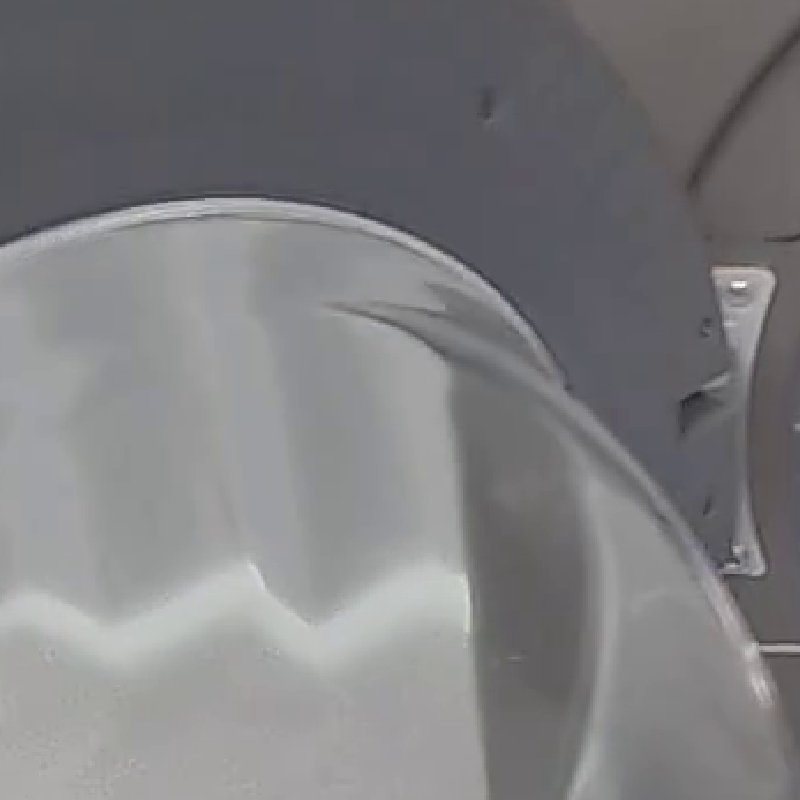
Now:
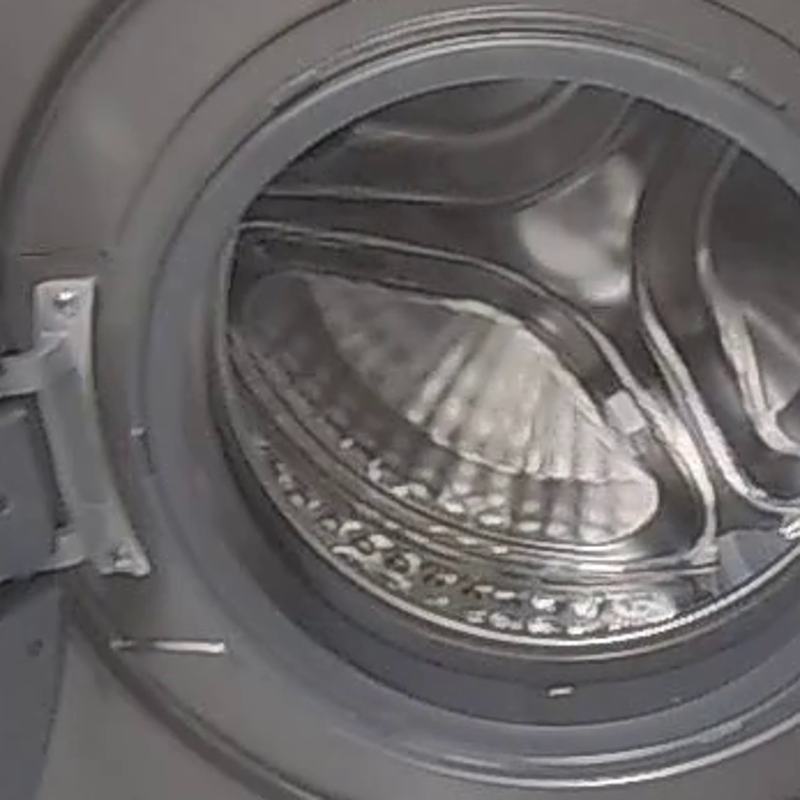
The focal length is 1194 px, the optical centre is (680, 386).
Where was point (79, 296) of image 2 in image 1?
[755, 285]
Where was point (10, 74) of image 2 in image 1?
[731, 44]
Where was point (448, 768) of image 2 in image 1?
out of view
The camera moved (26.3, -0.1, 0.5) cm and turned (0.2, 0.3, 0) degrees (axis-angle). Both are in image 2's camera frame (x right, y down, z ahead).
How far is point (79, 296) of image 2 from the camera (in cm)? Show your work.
Match in image 1: (755, 285)
Lens distortion: too large to triangulate
Depth ≈ 44.0 cm
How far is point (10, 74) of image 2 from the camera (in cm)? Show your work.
Match in image 1: (731, 44)
Lens distortion: too large to triangulate
Depth ≈ 39.9 cm
